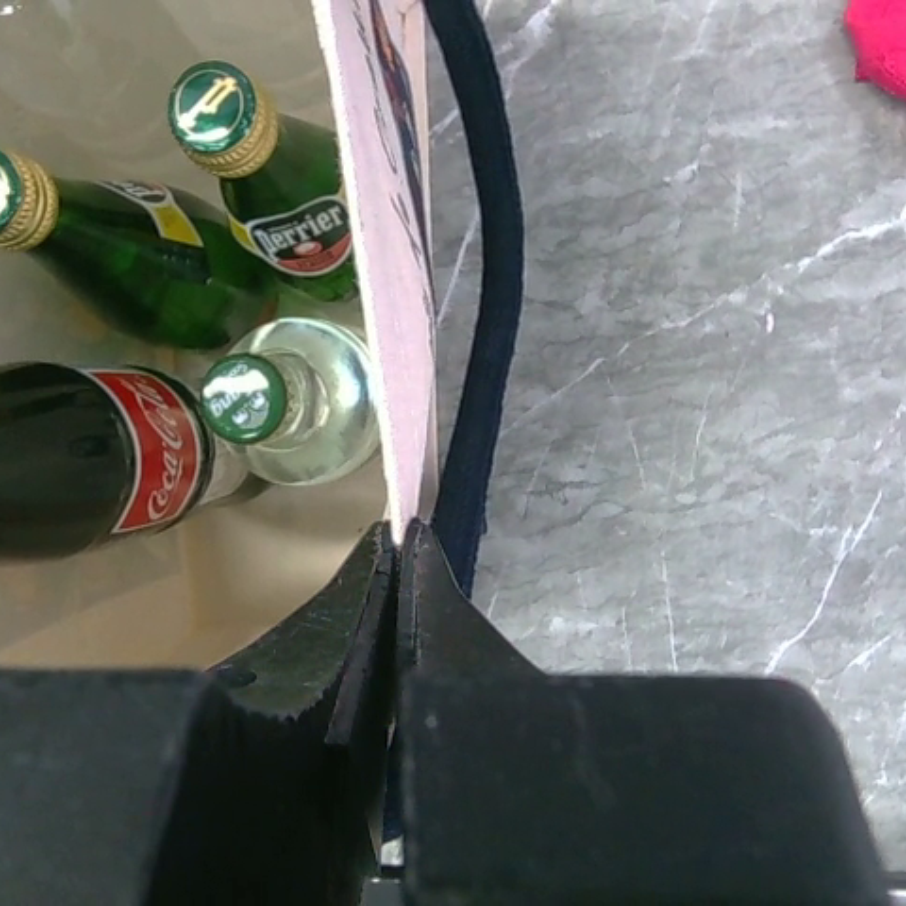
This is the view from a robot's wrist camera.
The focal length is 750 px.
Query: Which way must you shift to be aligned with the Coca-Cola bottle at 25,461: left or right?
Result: Left
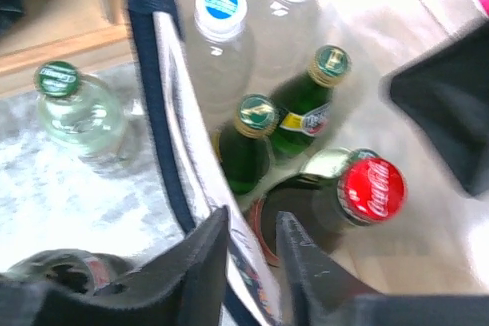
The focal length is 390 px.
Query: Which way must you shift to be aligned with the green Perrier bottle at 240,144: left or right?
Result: Left
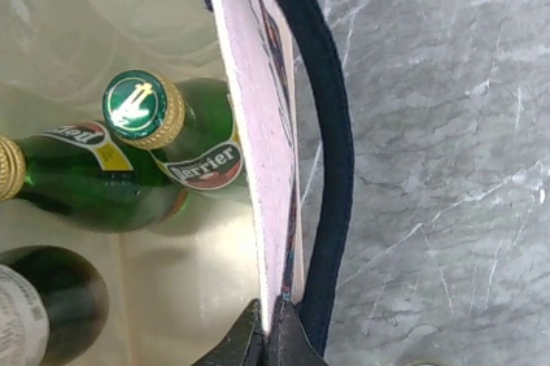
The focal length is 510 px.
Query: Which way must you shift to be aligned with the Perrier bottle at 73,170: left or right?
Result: Left
